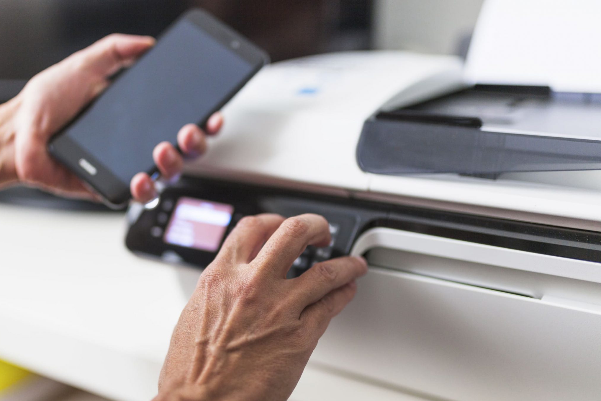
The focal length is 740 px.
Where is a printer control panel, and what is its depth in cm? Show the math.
Location: (218, 215)
Endpoints: (134, 221), (359, 221)
Size in pixels = 359 − 134 = 225 px
Actual size ≈ 14.3 cm
Distance = focal length × actual size / size in pixels = 740 × 14.3 / 225 = 47.0 cm
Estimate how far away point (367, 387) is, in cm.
44.7
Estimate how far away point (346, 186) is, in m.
0.426
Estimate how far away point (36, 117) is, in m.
0.540
